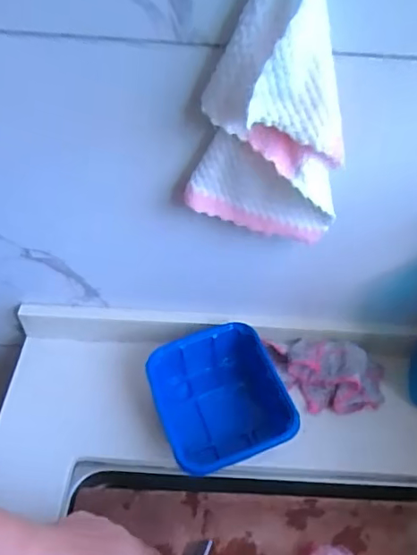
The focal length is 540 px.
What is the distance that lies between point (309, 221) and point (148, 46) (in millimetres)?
189

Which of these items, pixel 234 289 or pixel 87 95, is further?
pixel 234 289

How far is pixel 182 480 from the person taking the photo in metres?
0.550

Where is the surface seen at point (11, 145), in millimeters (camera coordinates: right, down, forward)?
(-169, -114, 482)

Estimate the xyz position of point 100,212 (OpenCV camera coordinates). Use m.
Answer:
(-0.103, -0.062, 0.529)

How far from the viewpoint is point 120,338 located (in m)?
0.636

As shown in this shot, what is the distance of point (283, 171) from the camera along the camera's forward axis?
0.402 metres

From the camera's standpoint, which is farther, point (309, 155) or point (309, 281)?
point (309, 281)

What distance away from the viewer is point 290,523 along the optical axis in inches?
20.63

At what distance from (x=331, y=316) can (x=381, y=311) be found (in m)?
0.056

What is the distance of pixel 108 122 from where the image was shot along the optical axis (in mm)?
452

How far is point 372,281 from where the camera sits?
0.565 m

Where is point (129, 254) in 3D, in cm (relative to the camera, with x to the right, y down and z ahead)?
(-8.0, -2.3, 56.1)

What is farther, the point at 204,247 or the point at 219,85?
the point at 204,247

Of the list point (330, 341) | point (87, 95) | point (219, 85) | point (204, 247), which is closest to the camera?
point (219, 85)

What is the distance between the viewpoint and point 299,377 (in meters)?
0.596

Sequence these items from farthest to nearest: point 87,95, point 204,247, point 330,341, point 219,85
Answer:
point 330,341
point 204,247
point 87,95
point 219,85

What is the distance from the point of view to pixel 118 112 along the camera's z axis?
44.2 cm

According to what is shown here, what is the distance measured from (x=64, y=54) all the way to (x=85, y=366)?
372mm

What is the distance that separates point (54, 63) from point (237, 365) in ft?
1.147

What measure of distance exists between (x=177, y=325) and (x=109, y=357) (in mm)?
96

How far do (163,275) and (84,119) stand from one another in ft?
0.605

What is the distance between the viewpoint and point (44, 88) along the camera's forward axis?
435mm
